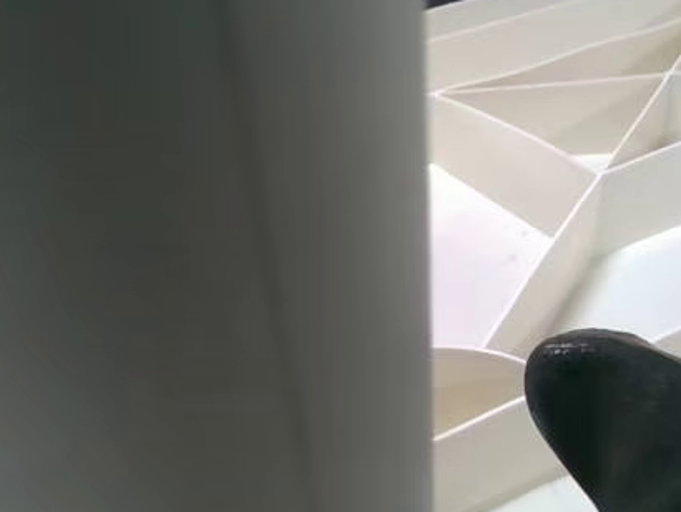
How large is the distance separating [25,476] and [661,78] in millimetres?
288

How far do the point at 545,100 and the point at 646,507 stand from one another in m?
0.23

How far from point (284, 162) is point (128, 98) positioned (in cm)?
2.3

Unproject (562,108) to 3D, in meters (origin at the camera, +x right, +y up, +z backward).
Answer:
(0.087, 0.058, -0.278)

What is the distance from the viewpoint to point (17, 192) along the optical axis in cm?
4.6

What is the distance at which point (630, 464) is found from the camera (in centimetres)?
7.6

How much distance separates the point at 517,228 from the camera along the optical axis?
0.809ft

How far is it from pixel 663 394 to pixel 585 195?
0.505 feet

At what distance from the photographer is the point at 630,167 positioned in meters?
0.22

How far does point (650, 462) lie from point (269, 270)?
1.83 inches

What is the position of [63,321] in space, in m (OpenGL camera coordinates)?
(-0.021, -0.005, -0.049)

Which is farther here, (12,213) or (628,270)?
(628,270)

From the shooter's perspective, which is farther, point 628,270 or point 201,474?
point 628,270

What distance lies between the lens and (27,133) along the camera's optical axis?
0.04 m

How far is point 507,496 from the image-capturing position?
0.441ft

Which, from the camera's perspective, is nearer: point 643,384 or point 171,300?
point 171,300

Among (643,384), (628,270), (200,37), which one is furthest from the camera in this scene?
(628,270)

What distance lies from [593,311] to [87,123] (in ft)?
0.61

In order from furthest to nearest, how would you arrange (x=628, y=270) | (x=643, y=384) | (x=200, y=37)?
(x=628, y=270), (x=643, y=384), (x=200, y=37)

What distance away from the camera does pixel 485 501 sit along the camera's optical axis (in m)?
0.14

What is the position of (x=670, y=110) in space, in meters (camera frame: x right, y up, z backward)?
(0.127, 0.056, -0.275)

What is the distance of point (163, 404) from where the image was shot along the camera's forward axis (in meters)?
0.05

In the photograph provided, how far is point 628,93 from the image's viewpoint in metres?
0.28
